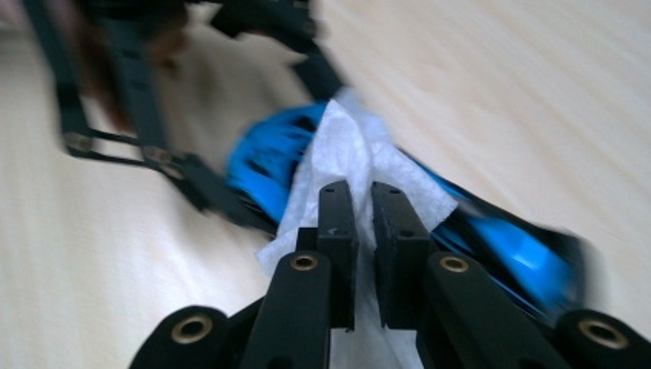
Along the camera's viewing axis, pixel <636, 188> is 0.16 meters out.
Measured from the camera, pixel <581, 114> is 0.19 meters away.
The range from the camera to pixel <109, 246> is 0.15 meters.
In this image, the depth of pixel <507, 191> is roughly 0.16 meters.
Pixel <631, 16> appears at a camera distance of 0.23 meters.
